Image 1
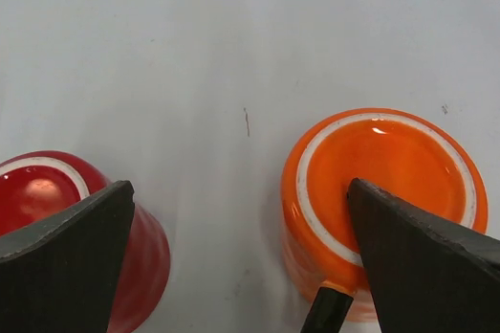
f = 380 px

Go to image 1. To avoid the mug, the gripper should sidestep right.
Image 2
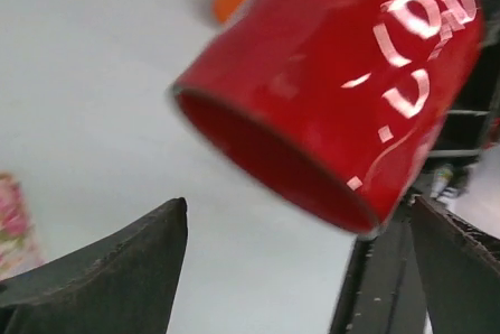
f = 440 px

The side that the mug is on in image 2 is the right.
